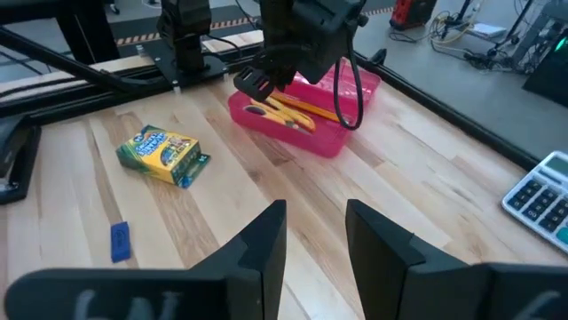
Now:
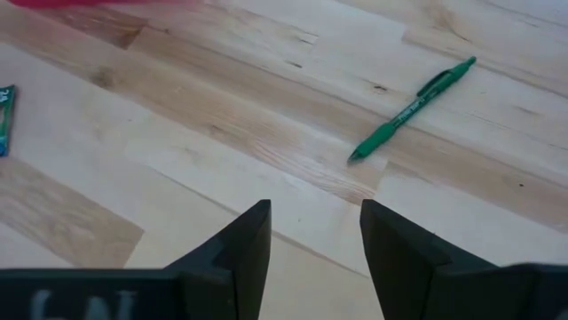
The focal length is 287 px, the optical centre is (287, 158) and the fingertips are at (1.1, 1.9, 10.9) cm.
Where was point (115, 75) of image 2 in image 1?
[263, 177]
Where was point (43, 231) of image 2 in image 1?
[180, 239]
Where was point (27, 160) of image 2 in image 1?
[194, 197]
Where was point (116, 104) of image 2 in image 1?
[254, 192]
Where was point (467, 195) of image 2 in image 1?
out of view
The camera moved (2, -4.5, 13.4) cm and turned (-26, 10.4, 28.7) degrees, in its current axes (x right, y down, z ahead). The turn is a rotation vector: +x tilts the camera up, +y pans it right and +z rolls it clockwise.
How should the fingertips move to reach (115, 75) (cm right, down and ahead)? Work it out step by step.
Match in image 1: (263, 177)
Lens distortion: small
Corrected for the turn = (263, 177) rotated by (26, -10.4, -28.7) degrees = (186, 70)
Shift in x = 186 - 115 = 71 px
Pixels from centre = 186 - 287 = -101 px
Depth = (focal length * move right - pixels from centre * move ahead) / shift = (287 * 2 - (-101) * 13.4) / 71 = (574 - (-1353.4)) / 71 = 1927.4 / 71 = 27.1 cm
Right of the camera ~ -16.4 cm
Down from the camera ~ -7.9 cm
From the fingertips = (right, down, depth) - fingertips = (-16.4, -7.9, 27.1) - (1.1, 1.9, 10.9) = (-17.5, -9.8, 16.2) cm
Between the fingers? no
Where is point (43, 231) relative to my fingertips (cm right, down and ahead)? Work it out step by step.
Match in image 1: (180, 239)
Lens distortion: small
Corrected for the turn = (180, 239) rotated by (26, -10.4, -28.7) degrees = (149, 168)
Shift in x = 149 - 43 = 106 px
Pixels from centre = 149 - 287 = -138 px
Depth = (focal length * move right - pixels from centre * move ahead) / shift = (287 * 2 - (-138) * 13.4) / 106 = (574 - (-1849.2)) / 106 = 2423.2 / 106 = 22.9 cm
Right of the camera ~ -19.8 cm
Down from the camera ~ 5.9 cm
From the fingertips = (right, down, depth) - fingertips = (-19.8, 5.9, 22.9) - (1.1, 1.9, 10.9) = (-20.9, 4.0, 12.0) cm
Between the fingers? no
